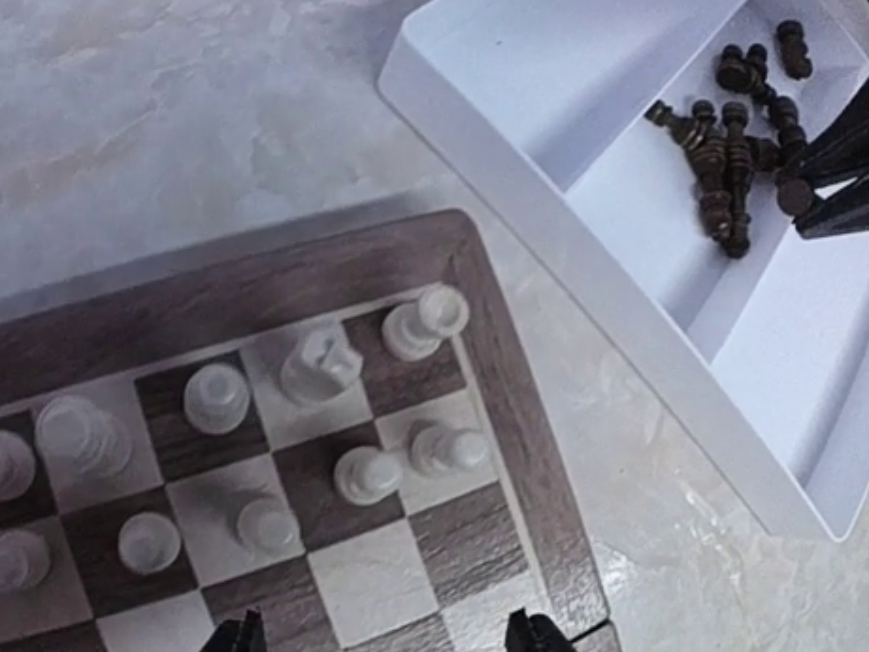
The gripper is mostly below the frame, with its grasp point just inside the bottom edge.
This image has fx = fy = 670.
Query: lateral/vertical alignment correction for the small dark pawn located at <792, 38>
I need it in cm.
Result: 24.4 cm right, 9.6 cm up
Query: from the fingertips, is the board located at <385, 613> under 20 cm away
Result: Yes
Query: how far forward must the claw go to be level with the white tray located at <779, 353>
I need it in cm.
Result: About 16.9 cm
Query: To center the gripper on the white tray located at <779, 353>, go left or right?
Result: Right
